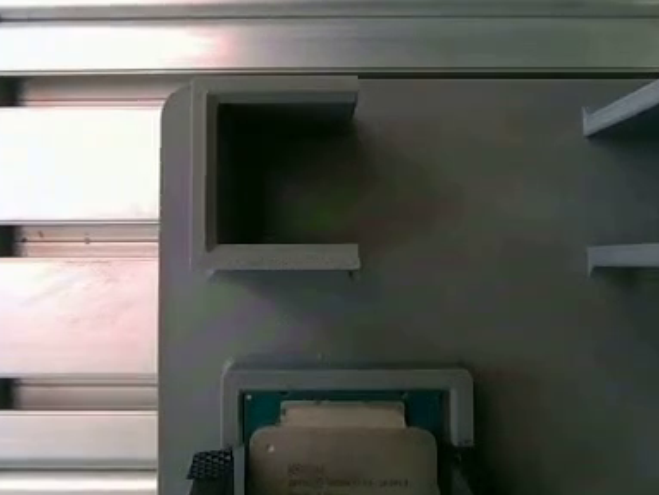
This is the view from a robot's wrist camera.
Distance, the surface at (384,30) to the surface at (365,208)? (in m)

0.05 meters

How far from the camera would you say the surface at (50,361) is?
1) 0.18 meters 2) 0.11 meters

1) 0.18 meters

How far away from the viewer does the surface at (365,208) sit?
1) 0.17 meters 2) 0.08 meters 3) 0.78 meters 4) 0.37 meters

1) 0.17 meters

need distance the surface at (479,442) to the surface at (31,365)
1) 0.23 meters 2) 0.12 meters

2) 0.12 meters

Give the depth of the surface at (479,442) relative to the camera.
1) 0.10 meters 2) 0.31 meters 3) 0.17 meters

3) 0.17 meters

Estimate depth: the surface at (584,289).
1) 0.17 meters 2) 0.09 meters

1) 0.17 meters

Q: distance between the surface at (584,289) and the surface at (50,361)?
1) 0.08 meters 2) 0.14 meters

2) 0.14 meters

The surface at (293,311) is how far from the camera?
1) 0.09 meters 2) 0.02 meters 3) 0.17 meters 4) 0.05 meters

3) 0.17 meters

